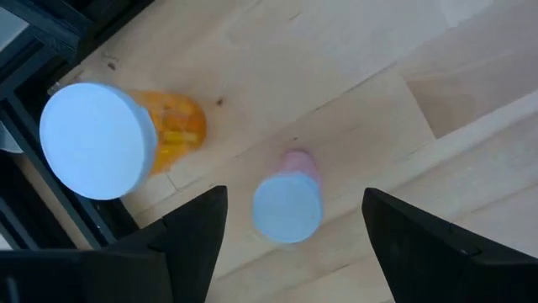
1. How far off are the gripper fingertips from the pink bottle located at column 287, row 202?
11 mm.
